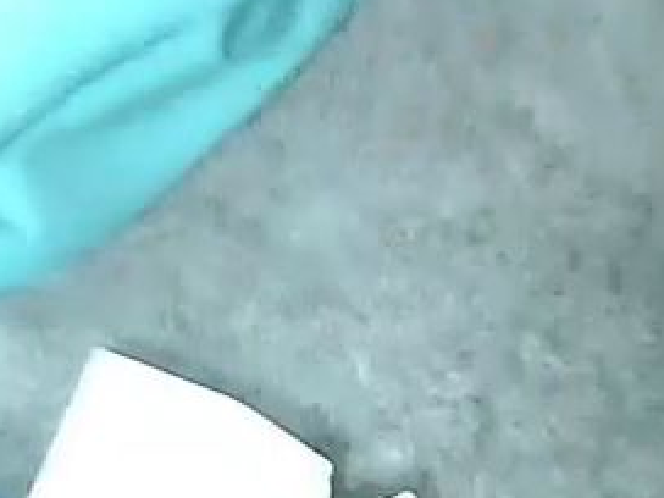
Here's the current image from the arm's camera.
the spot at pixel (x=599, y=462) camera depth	24 cm
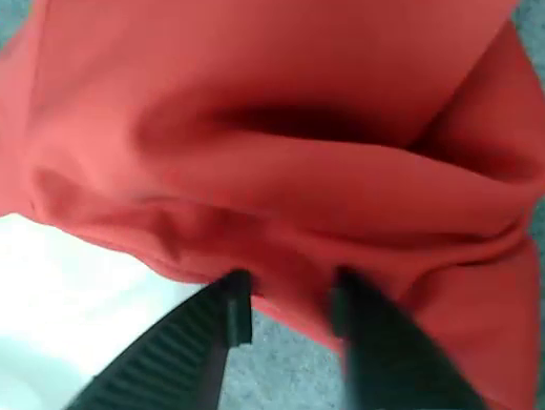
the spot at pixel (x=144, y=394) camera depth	9 cm
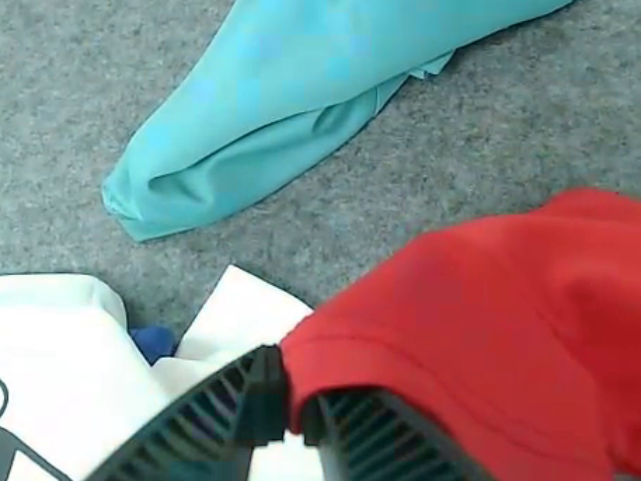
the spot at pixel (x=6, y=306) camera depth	27 cm
